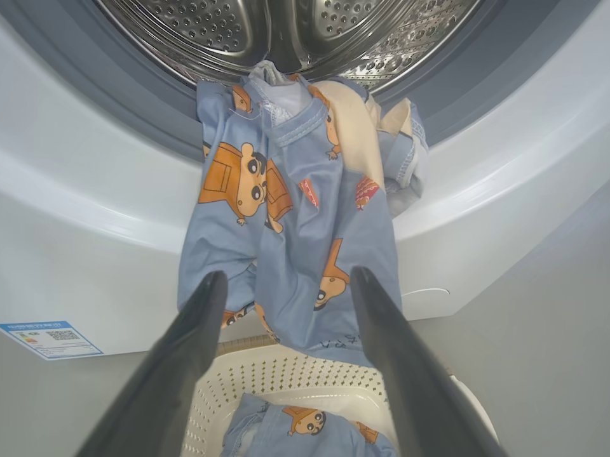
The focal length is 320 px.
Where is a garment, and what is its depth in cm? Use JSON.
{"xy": [288, 246], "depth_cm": 21.2}
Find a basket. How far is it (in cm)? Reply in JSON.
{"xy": [296, 379], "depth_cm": 38.5}
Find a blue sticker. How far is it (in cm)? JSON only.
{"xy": [53, 338], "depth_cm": 31.2}
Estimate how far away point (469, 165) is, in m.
0.261
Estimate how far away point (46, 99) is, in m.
0.171
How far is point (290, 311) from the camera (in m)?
0.220
